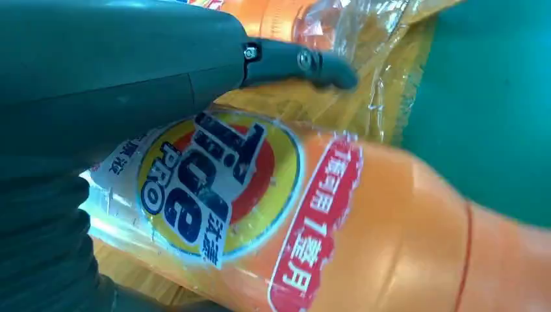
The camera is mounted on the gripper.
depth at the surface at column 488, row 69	19.8 cm
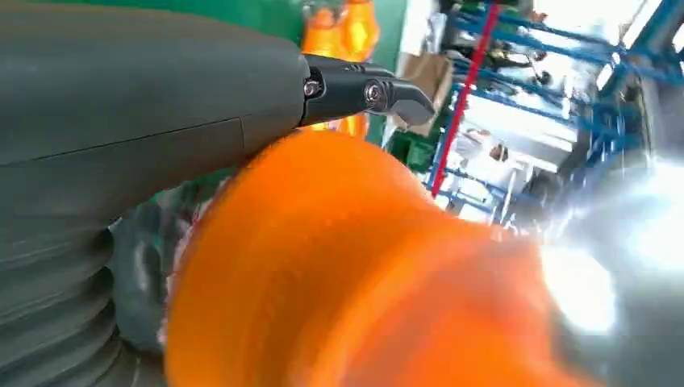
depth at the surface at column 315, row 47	46.9 cm
